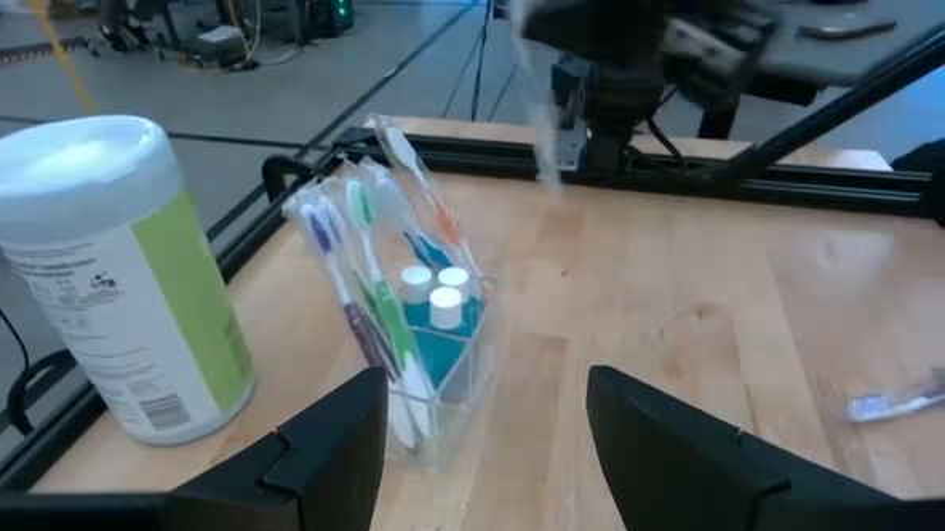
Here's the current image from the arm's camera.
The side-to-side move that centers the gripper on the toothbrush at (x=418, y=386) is two centimetres to the left.
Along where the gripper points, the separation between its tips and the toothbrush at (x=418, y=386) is nineteen centimetres.
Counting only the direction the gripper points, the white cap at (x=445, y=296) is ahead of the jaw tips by twenty-three centimetres.
